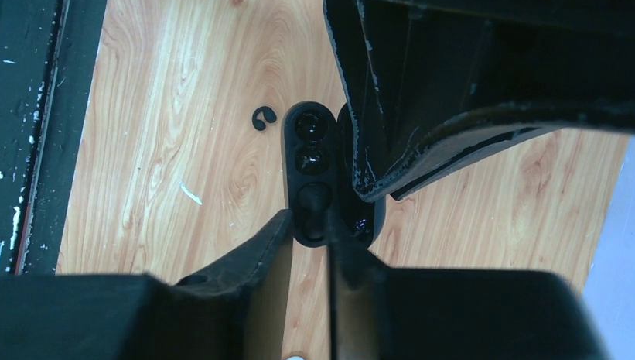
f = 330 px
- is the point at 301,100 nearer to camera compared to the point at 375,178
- no
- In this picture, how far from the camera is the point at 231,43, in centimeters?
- The z-distance from the camera to the point at 231,43 is 34.7 cm.
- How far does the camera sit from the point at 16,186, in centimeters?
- From where the picture was taken, the point at 16,186 is about 31.8 cm away.
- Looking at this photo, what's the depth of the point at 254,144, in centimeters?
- Relative to the camera, the point at 254,144 sits at a depth of 36.6 cm.
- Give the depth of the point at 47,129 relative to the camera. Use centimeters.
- In this image, the depth of the point at 47,129 is roughly 32.0 cm.
